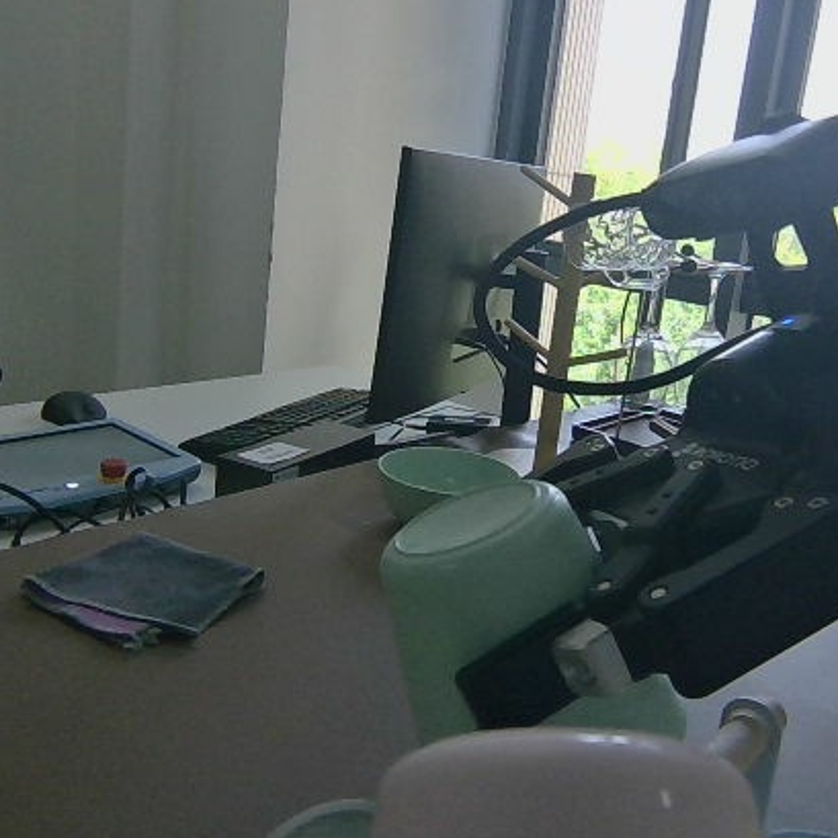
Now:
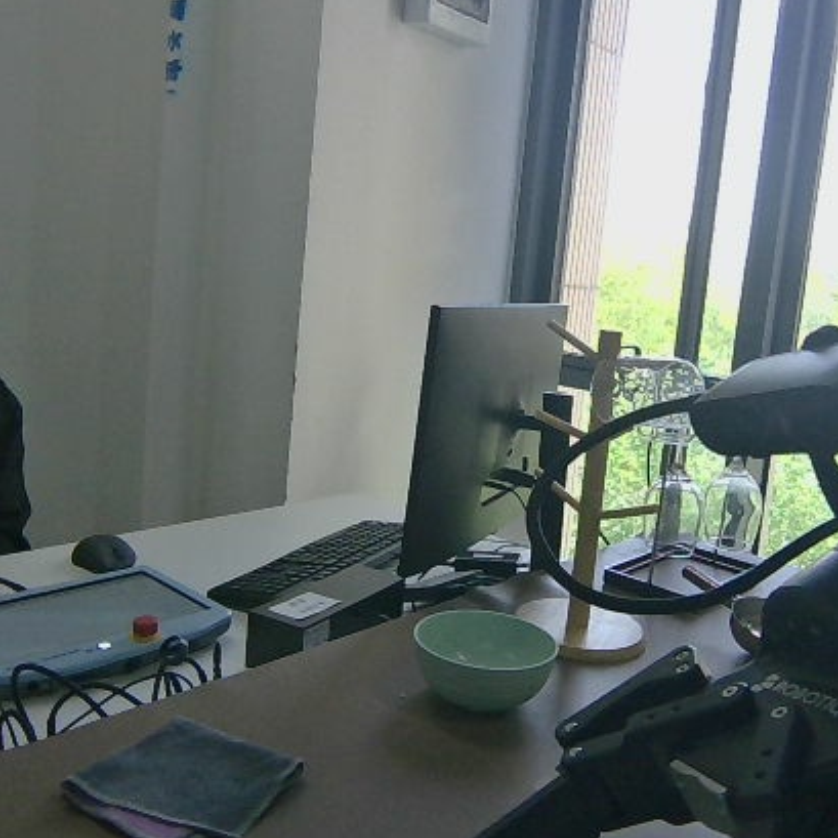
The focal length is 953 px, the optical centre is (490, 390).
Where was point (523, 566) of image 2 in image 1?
[494, 426]
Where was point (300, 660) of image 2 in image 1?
[266, 492]
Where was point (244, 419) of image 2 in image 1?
[220, 297]
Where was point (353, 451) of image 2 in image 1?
[330, 333]
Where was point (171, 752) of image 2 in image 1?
[132, 561]
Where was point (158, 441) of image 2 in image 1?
[133, 318]
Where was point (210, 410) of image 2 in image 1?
[185, 288]
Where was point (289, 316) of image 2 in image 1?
[265, 191]
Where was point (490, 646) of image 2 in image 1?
[454, 481]
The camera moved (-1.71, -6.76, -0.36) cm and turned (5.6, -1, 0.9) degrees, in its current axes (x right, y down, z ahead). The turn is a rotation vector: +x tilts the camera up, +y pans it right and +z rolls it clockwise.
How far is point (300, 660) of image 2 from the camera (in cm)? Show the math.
In image 1: (266, 492)
Lens distortion: small
Without the rotation = (266, 492) rotated by (-5.6, 1, -0.9) degrees = (283, 590)
Parallax in y = 590 - 660 = -70 px
Pixels from centre = 590 - 390 = 200 px
Depth = (focal length * move down - pixels from centre * move ahead) / parallax = (953 * (-6.76) - 200 * (-0.36)) / (-70) = (-6442.28 - (-72)) / (-70) = -6370.28 / (-70) = 91.0 cm
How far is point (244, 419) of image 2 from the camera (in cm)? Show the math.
In image 1: (220, 297)
Lens distortion: small
Without the rotation = (220, 297) rotated by (-5.6, 1, -0.9) degrees = (238, 395)
Parallax in y = 395 - 419 = -24 px
Pixels from centre = 395 - 390 = 5 px
Depth = (focal length * move down - pixels from centre * move ahead) / parallax = (953 * (-6.76) - 5 * (-0.36)) / (-24) = (-6442.28 - (-1.8)) / (-24) = -6440.48 / (-24) = 268.4 cm
